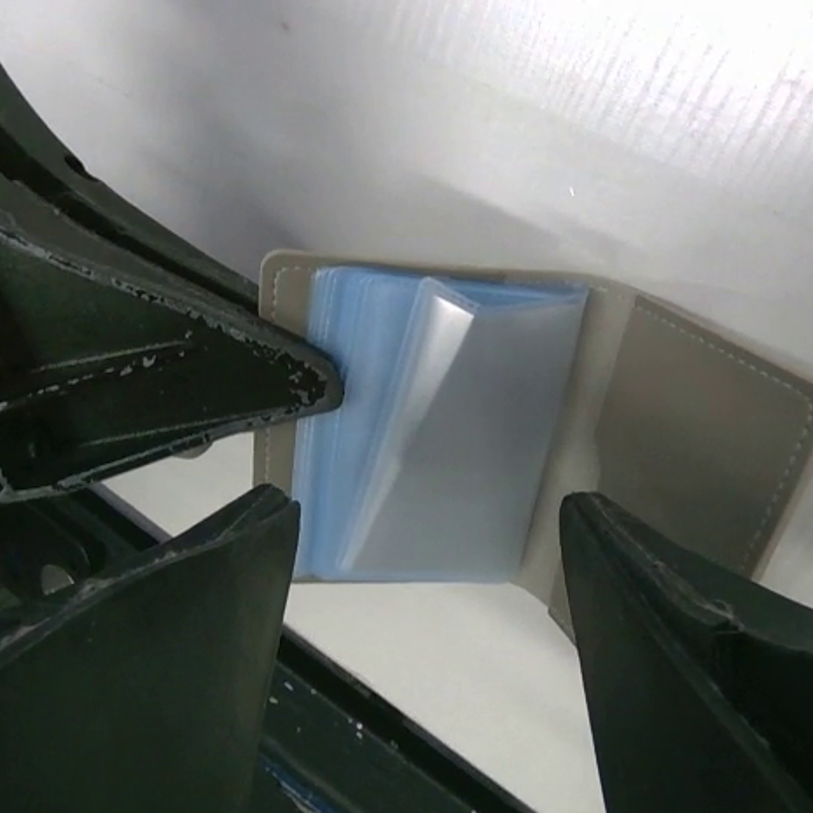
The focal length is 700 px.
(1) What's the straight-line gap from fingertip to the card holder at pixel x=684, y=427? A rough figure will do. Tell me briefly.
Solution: approx 73mm
